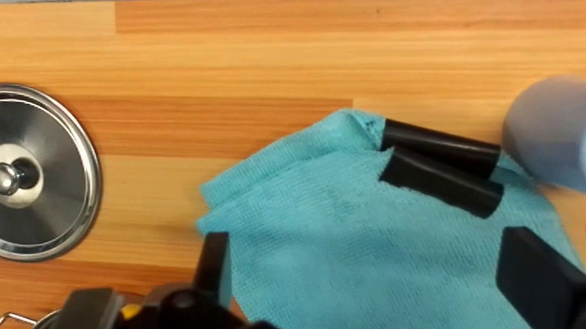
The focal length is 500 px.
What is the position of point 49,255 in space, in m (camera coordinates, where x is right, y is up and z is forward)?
(-0.138, -0.052, 0.277)

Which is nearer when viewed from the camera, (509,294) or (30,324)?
(509,294)

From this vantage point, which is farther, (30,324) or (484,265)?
(30,324)

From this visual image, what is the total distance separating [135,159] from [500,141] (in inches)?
7.24

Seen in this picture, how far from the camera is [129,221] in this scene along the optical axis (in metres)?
0.27

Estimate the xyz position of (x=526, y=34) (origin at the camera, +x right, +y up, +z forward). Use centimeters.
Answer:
(10.5, 5.8, 22.9)

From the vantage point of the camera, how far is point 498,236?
0.23m

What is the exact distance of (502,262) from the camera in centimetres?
16.0

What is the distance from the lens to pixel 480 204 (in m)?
0.22

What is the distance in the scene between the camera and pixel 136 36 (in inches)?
9.99

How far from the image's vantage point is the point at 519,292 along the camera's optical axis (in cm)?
14.8

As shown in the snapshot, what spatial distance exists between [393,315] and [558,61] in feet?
0.47

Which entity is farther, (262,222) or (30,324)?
(30,324)

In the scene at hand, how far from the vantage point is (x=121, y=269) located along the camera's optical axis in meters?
0.28

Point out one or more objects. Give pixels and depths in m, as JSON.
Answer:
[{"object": "metal lid", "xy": [19, 173], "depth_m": 0.270}, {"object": "teal-blue cloth", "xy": [378, 275], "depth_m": 0.248}]

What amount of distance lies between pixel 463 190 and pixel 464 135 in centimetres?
3.1

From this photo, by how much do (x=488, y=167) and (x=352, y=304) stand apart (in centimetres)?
9.6

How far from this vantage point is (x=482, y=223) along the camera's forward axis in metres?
0.23
